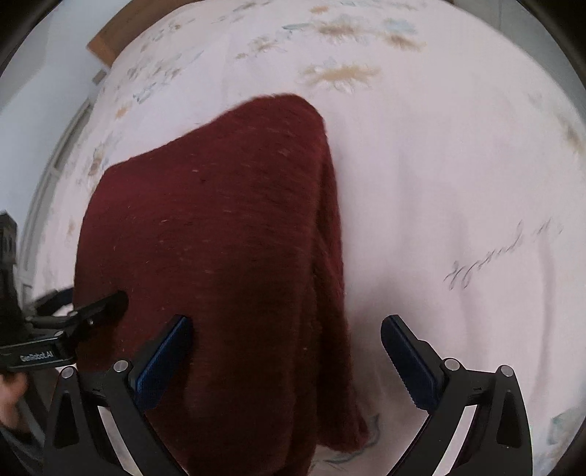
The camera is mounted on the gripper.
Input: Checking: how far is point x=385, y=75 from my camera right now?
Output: 0.159 m
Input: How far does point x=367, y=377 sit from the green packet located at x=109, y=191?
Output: There isn't a green packet in this view.
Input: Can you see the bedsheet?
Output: yes
